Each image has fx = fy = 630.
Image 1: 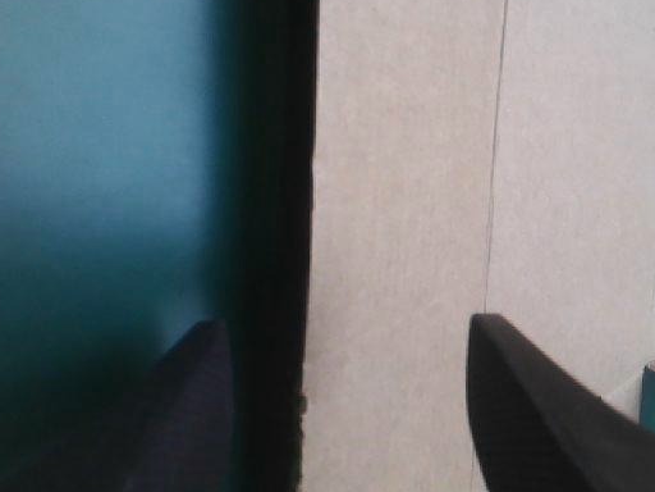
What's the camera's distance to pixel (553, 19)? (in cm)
21.8cm.
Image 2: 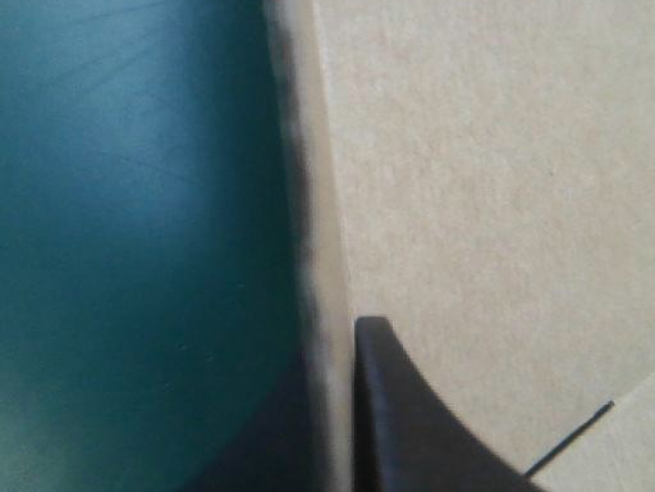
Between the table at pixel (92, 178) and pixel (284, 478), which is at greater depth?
The table at pixel (92, 178).
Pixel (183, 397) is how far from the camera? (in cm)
23.1cm.
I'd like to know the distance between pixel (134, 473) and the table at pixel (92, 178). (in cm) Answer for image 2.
10.3cm.
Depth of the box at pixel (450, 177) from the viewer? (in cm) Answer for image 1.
19.0cm.
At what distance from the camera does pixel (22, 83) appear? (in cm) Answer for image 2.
22.1cm.
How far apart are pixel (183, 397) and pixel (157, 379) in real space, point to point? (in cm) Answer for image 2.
1.1cm.
